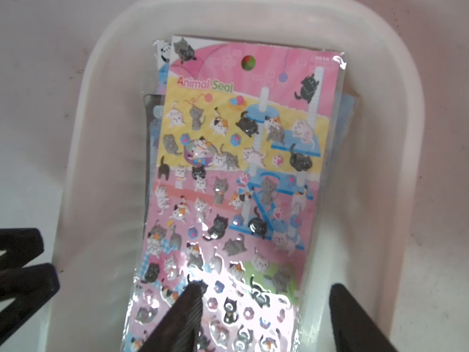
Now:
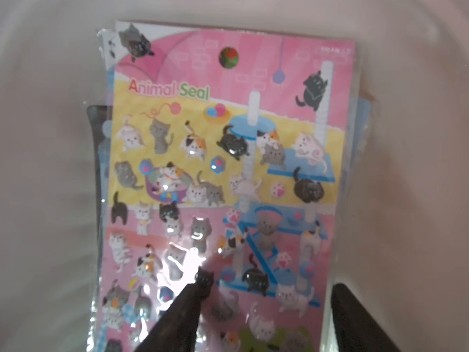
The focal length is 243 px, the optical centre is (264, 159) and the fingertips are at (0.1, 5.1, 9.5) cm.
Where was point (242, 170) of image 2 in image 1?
[253, 144]
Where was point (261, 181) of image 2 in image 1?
[266, 153]
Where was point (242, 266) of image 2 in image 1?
[249, 215]
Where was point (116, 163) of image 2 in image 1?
[164, 135]
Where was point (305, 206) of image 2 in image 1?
[297, 173]
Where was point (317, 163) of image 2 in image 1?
[308, 142]
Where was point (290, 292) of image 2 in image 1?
[282, 237]
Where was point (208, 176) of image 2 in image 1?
[228, 147]
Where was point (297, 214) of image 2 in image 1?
[291, 179]
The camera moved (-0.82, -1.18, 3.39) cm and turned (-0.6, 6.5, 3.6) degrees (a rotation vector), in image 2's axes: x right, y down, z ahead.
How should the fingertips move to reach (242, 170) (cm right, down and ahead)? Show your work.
Match in image 1: (253, 144)
Lens distortion: small, but non-square pixels can throw off triangulation
Depth by eye ≈ 9.7 cm
Right of the camera = (x - centre x) * depth / focal length = (242 - 264) * 9.7 / 243 = -0.9 cm
Down from the camera = (y - centre y) * depth / focal length = (170 - 159) * 9.7 / 243 = 0.4 cm
Offset = (right, down, depth) - fingertips = (-0.9, 0.4, 9.7) - (0.1, 5.1, 9.5) = (-1.0, -4.7, 0.2) cm
Between the fingers? no
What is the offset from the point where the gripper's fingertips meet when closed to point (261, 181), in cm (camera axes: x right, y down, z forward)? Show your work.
Match in image 1: (266, 153)
Lens distortion: small
Without the rotation = (266, 153) rotated by (0.6, -6.5, -3.6) degrees = (238, 151)
Disparity in y = 151 - 181 = -30 px
Pixels from centre = 151 - 159 = -8 px
Depth = (focal length * move down - pixels from centre * move ahead) / disparity = (243 * (-1.18) - (-8) * 3.39) / (-30) = (-286.74 - (-27.12)) / (-30) = -259.62 / (-30) = 8.7 cm
Right of the camera = (x - centre x) * depth / focal length = (261 - 264) * 8.7 / 243 = -0.1 cm
Down from the camera = (y - centre y) * depth / focal length = (181 - 159) * 8.7 / 243 = 0.8 cm
Offset = (right, down, depth) - fingertips = (-0.1, 0.8, 8.7) - (0.1, 5.1, 9.5) = (-0.2, -4.3, -0.8) cm
Between the fingers? no
